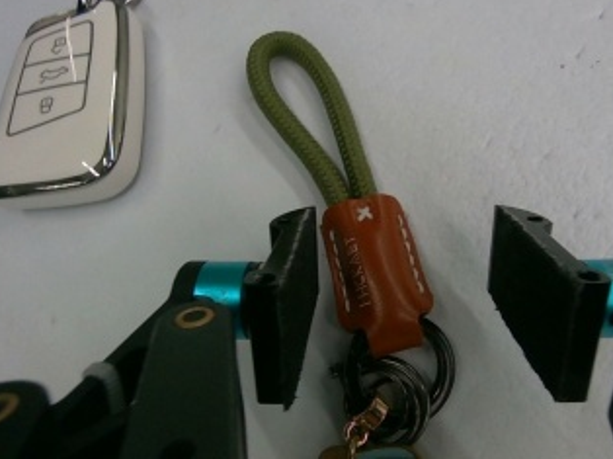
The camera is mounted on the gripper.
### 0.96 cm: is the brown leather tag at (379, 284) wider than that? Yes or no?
yes

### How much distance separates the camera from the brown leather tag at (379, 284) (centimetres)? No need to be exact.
I'd estimate 10 cm.

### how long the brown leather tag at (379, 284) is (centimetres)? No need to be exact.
That's around 4 cm.

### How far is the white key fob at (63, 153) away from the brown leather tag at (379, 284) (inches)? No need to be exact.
The distance is about 4 in.

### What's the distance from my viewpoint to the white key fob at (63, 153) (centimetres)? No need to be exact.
That's 11 cm.

